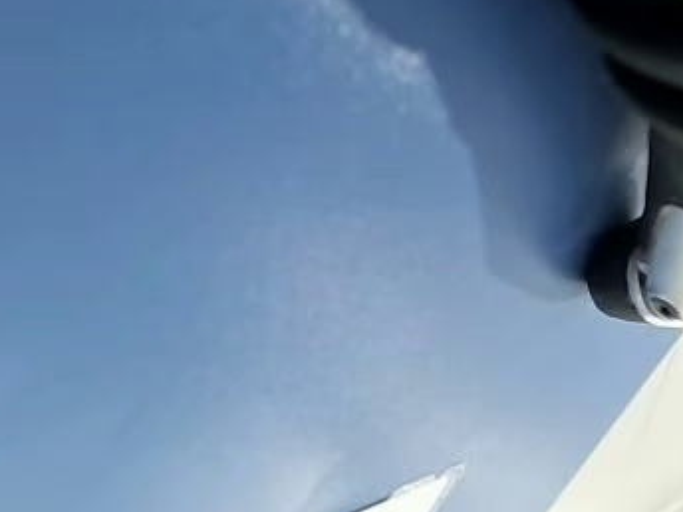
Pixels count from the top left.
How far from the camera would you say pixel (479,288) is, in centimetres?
11.5 centimetres
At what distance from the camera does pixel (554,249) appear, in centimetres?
11.8 centimetres
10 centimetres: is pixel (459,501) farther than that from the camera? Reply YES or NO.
YES
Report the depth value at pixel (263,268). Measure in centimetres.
8.4 centimetres
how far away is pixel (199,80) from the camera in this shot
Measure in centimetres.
6.6 centimetres
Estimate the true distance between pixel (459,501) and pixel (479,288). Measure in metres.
0.062 metres
